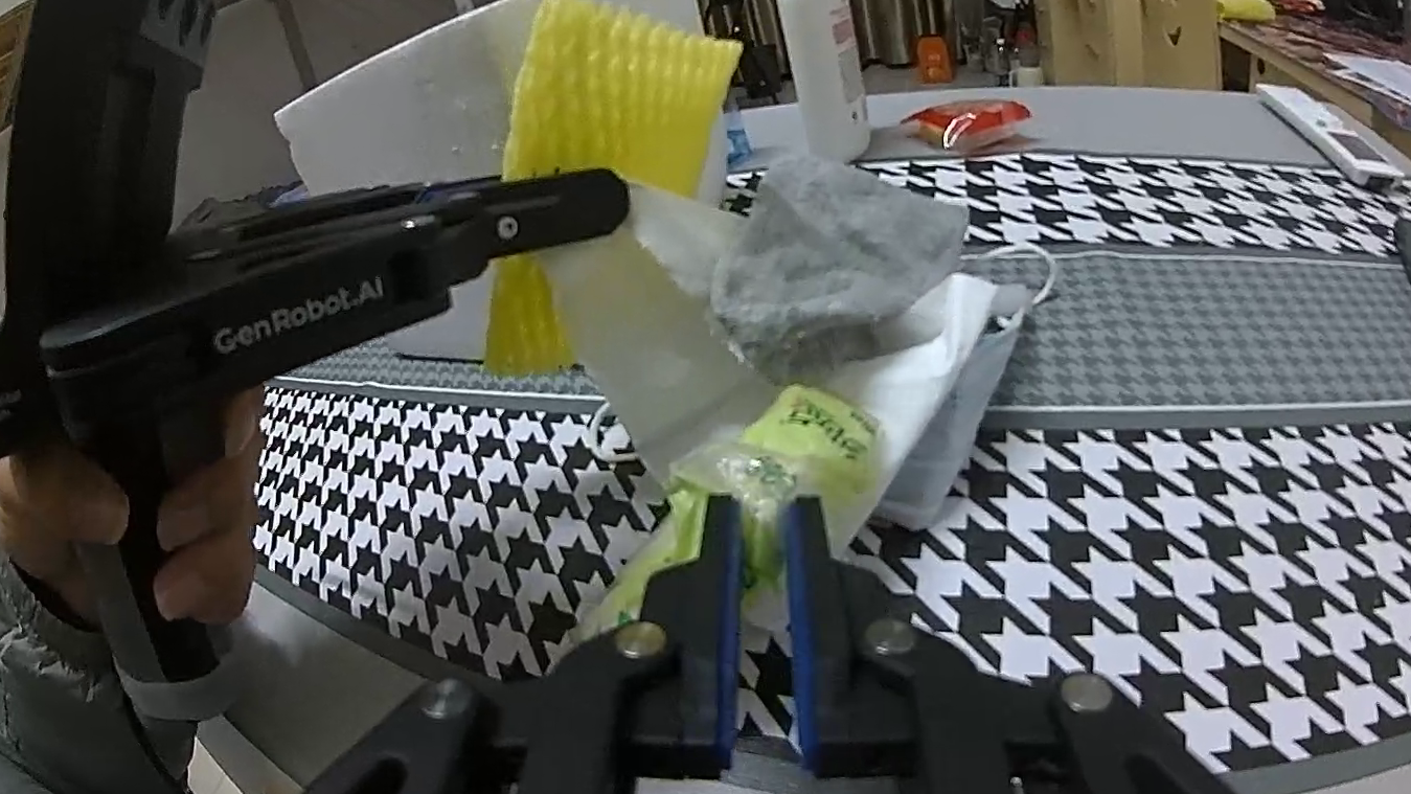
The grey cloth width? A rough figure will do.
49 mm
What's the depth to the green label? A rough figure will do.
142 mm
